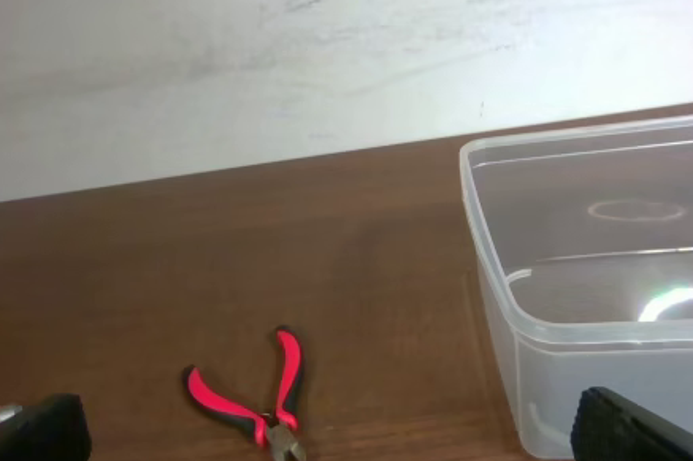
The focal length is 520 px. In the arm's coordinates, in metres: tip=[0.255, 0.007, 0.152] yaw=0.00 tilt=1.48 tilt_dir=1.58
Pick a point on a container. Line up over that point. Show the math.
Container: at (655, 225)
Where the gripper would land: below the image
Error right in the image ≈ 0.209 m
Error up in the image ≈ 0.251 m
Image right, in the arm's axes = (cos(yaw), sin(yaw)) = (cos(0.00), sin(0.00)) = (1.000, 0.000)
Image up, in the arm's axes = (-sin(yaw), cos(yaw)) = (0.000, 1.000)
Move = error right × image right + error up × image up = 0.209 × (1.000, 0.000) + 0.251 × (0.000, 1.000) = (0.209, 0.251) m
New position = tip + move = (0.255, 0.007) + (0.209, 0.251) = (0.464, 0.258) m
Length of the move = √(0.209² + 0.251²) = 0.327 m
Lined up before moving (within 0.02 m)? 0.327 ≥ 0.02, so no
